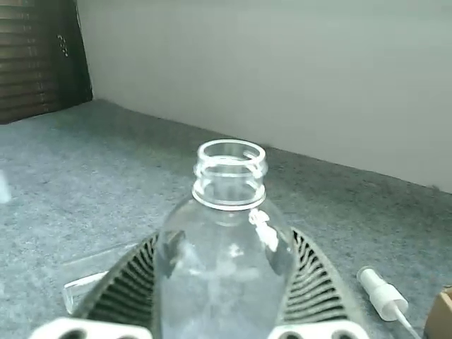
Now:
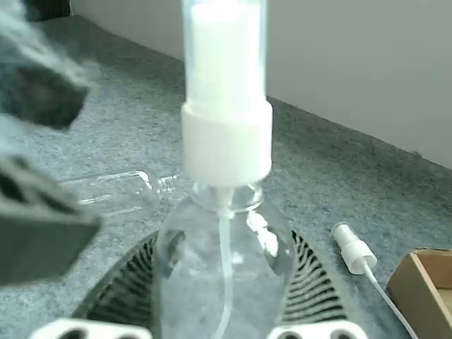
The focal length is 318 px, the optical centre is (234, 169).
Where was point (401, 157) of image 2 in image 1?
[420, 193]
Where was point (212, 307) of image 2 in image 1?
moved
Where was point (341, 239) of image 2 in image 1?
[368, 285]
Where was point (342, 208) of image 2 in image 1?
[365, 252]
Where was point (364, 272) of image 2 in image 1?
[396, 318]
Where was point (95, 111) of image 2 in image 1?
[119, 183]
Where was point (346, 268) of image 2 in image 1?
[377, 314]
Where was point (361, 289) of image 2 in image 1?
[398, 338]
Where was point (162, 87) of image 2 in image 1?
[178, 153]
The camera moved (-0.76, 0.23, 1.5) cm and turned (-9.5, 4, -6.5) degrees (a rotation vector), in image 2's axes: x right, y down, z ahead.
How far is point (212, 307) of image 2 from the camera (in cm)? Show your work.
Same point in image 1: it moved, so can't triangulate
Depth by eye ≈ 7.7 cm
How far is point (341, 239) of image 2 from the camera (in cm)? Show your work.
Same point in image 1: (368, 285)
Lens distortion: small
Without the rotation = (368, 285) rotated by (9.5, -4, 6.5) degrees = (327, 238)
Disparity in x = 327 − 341 = -14 px
Pixels from centre = 327 − 234 = 93 px
Depth = (focal length × move right − pixels from centre × move ahead) / disparity = (318 × (-0.76) − 93 × 1.5) / (-14) = (-241.68 − 139.5) / (-14) = -381.18 / (-14) = 27.2 cm
